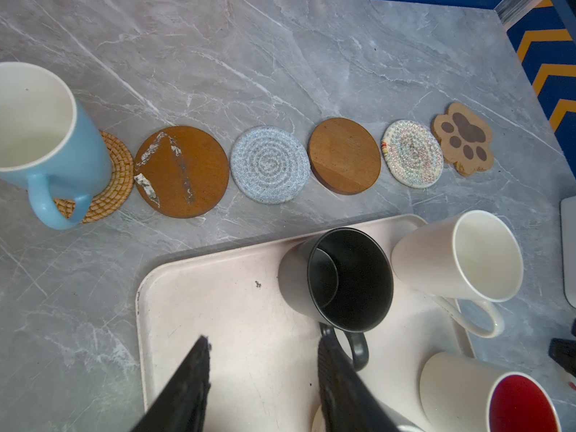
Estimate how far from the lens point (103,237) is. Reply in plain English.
Along the camera's viewing axis, point (103,237) is 9.7 inches out.
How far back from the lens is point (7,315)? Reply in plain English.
The picture puts point (7,315) at a depth of 8.2 inches.
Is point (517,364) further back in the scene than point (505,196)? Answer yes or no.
No
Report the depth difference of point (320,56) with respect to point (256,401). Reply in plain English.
Behind point (256,401), at a greater camera distance, sits point (320,56), by 5.6 inches.
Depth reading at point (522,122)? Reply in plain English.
In this image, the depth of point (522,122) is roughly 19.7 inches.
